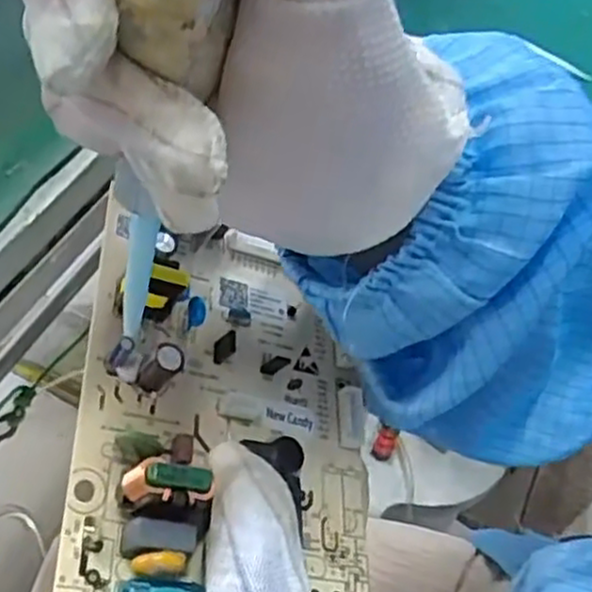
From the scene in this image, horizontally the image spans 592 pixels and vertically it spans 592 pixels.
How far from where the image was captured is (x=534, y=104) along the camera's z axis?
189 mm

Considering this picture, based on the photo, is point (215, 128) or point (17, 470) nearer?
point (215, 128)

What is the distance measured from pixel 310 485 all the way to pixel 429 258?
0.093 m

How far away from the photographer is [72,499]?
8.03 inches

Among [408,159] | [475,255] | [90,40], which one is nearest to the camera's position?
[90,40]

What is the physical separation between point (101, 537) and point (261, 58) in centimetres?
13.5

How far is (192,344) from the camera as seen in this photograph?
0.245m

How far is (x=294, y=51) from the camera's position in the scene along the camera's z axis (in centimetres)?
14.7

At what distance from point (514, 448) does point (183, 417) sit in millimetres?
136

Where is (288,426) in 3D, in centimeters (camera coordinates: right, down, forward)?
(-0.3, 4.3, 25.0)

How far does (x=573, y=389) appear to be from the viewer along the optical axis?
0.966 ft

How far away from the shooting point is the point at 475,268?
0.632 feet

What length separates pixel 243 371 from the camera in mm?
250

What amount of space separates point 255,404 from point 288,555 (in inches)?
2.42

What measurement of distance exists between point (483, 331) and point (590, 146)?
55 millimetres

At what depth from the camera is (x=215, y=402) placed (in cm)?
24.0

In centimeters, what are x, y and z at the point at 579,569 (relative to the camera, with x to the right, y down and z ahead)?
(10.4, 10.1, 28.9)

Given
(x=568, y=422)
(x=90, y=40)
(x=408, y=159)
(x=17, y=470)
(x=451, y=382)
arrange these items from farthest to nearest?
(x=17, y=470) → (x=568, y=422) → (x=451, y=382) → (x=408, y=159) → (x=90, y=40)

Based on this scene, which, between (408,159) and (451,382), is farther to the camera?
(451,382)

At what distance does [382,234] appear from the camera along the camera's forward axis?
18.7cm

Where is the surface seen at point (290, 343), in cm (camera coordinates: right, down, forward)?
(-0.2, 1.6, 26.5)

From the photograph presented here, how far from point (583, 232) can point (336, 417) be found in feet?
0.348

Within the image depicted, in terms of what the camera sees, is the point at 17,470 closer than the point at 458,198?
No
